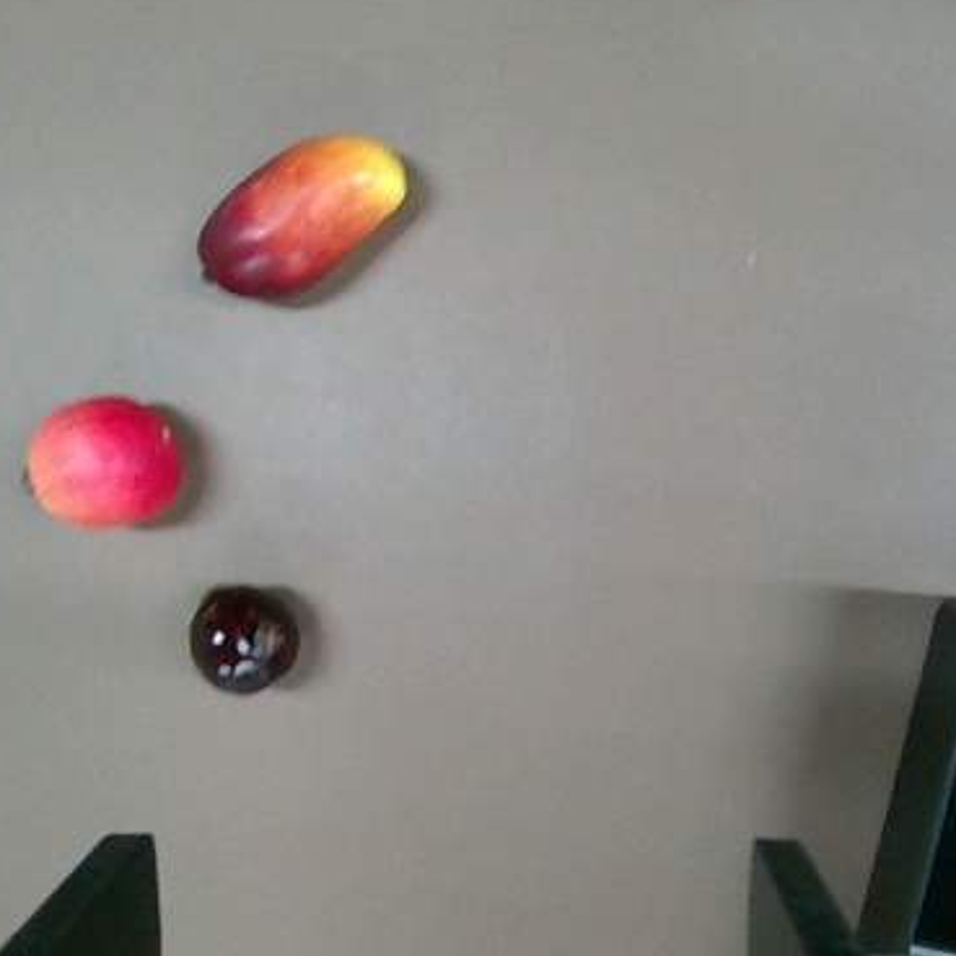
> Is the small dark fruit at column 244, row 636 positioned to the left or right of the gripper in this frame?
left
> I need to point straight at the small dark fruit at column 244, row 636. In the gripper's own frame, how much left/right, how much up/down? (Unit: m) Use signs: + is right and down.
-0.138, 0.039
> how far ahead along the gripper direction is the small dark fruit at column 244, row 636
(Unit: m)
0.378
